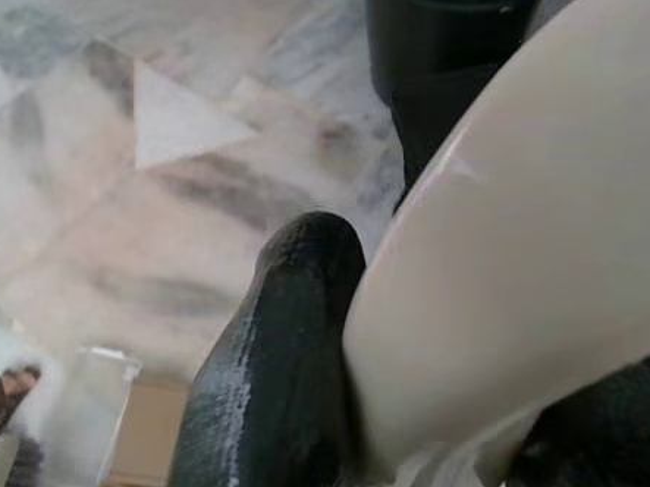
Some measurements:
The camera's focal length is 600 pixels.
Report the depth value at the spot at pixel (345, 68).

99.7 cm

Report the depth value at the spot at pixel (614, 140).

7.1 cm

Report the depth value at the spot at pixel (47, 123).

97.8 cm

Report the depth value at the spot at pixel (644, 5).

7.0 cm

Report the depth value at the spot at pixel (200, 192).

91.0 cm

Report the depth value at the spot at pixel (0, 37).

107.6 cm

